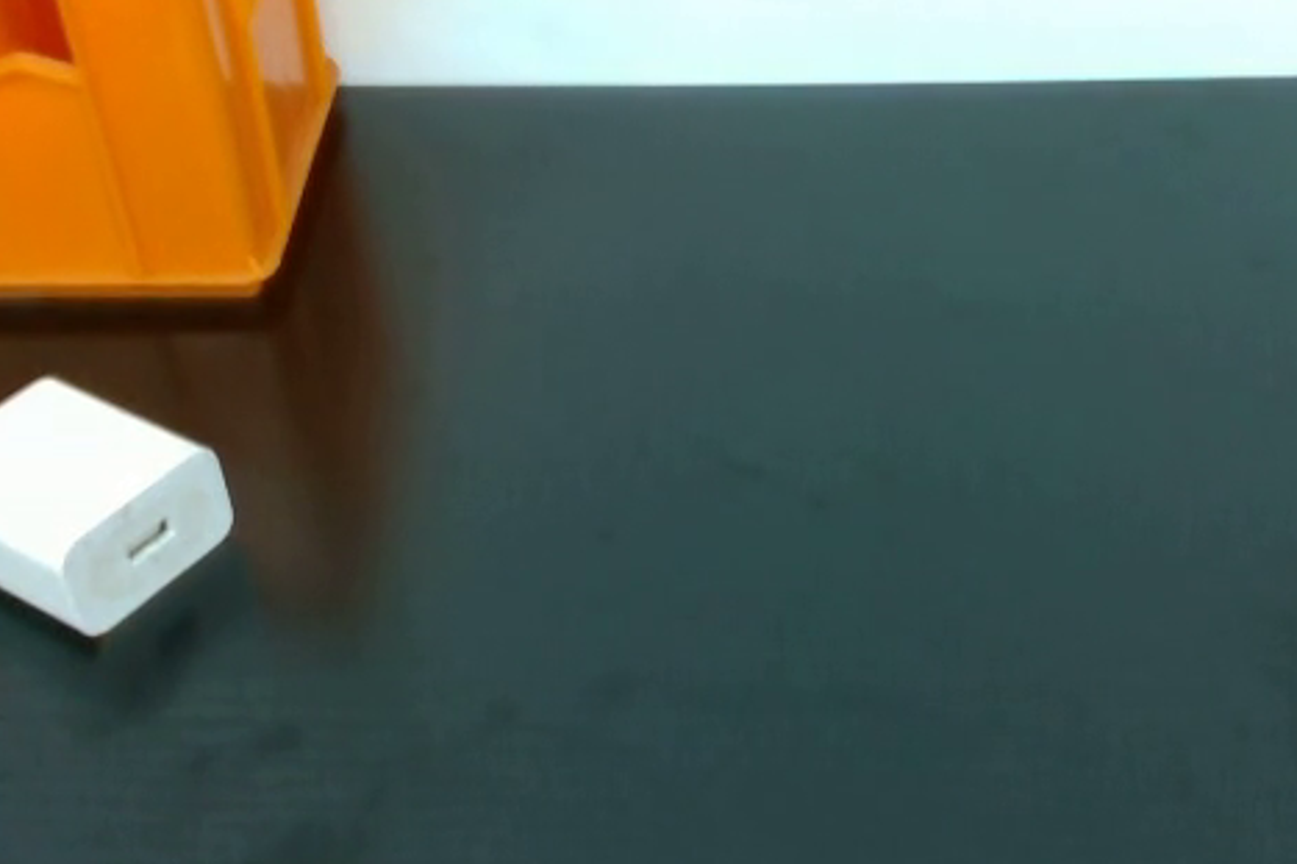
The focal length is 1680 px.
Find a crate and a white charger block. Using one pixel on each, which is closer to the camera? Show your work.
Crate: pixel (112, 140), depth ≈ 46.9 cm
White charger block: pixel (62, 498), depth ≈ 39.1 cm
Comparison: 39.1 < 46.9
Closer to the camera: white charger block
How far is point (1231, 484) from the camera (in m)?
0.458
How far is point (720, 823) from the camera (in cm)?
36.4
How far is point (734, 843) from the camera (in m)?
0.360
